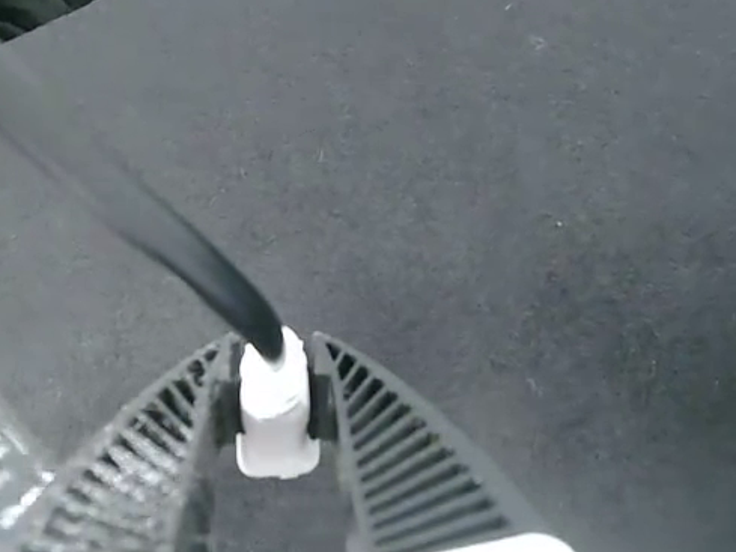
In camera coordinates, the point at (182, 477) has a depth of 0.09 m.
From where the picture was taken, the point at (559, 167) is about 0.25 m away.
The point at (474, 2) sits 0.30 m from the camera.
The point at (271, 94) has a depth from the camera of 0.31 m.
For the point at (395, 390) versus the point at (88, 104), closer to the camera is the point at (395, 390).
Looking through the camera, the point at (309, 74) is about 0.31 m away.
